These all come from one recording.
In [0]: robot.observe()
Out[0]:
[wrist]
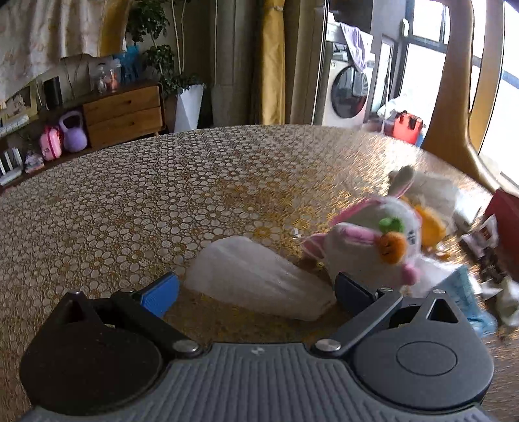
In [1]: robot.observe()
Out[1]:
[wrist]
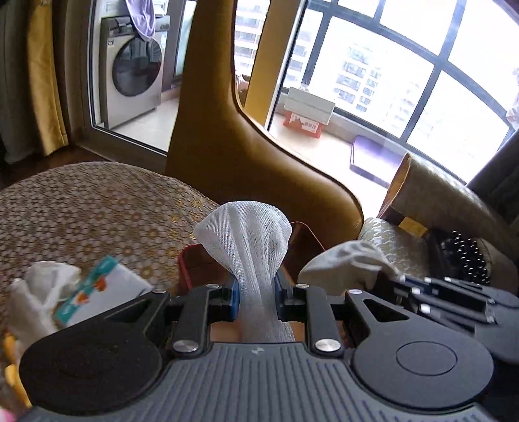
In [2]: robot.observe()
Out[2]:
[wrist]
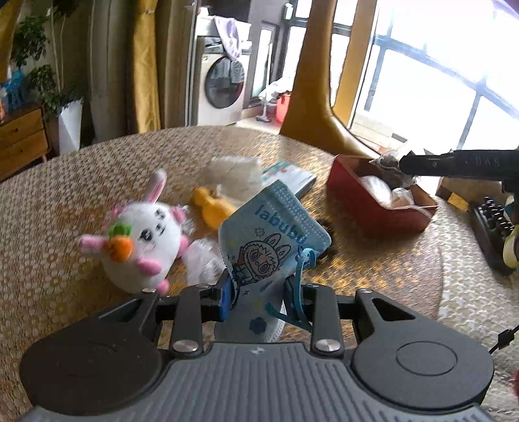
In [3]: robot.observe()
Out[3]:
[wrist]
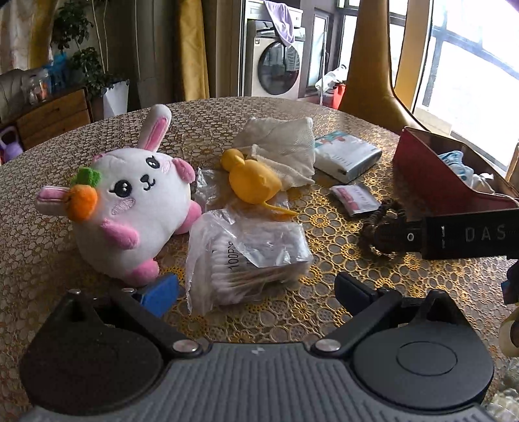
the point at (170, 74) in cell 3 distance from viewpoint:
134.5 cm.
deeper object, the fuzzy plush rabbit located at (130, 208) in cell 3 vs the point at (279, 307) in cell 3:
The point at (279, 307) in cell 3.
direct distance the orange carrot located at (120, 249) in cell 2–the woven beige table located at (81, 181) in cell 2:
31.2 cm.
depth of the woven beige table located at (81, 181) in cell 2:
38.5 cm.
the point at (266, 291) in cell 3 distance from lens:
17.4 cm.
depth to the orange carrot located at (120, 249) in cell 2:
19.1 cm.
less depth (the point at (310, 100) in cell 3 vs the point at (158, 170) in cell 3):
The point at (158, 170) in cell 3.
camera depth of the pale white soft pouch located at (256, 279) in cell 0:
21.3 cm.
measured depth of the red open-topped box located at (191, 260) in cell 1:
28.3 cm.
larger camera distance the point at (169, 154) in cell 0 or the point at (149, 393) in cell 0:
The point at (169, 154) in cell 0.
